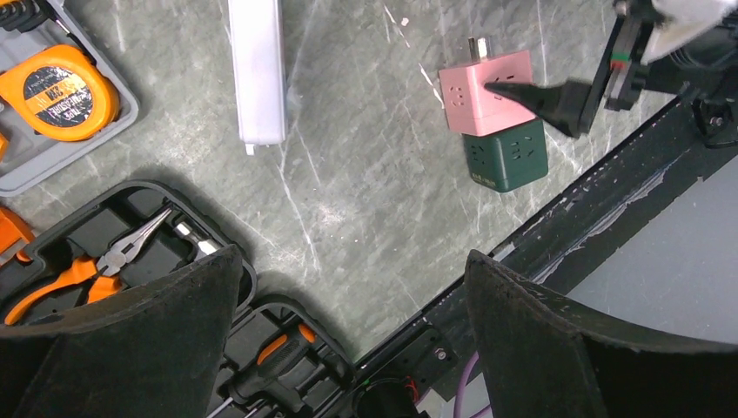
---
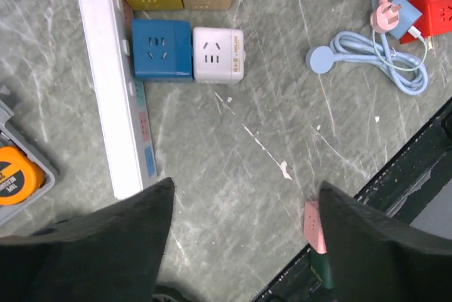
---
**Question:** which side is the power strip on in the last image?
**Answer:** Left.

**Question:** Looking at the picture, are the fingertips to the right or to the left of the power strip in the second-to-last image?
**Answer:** Right.

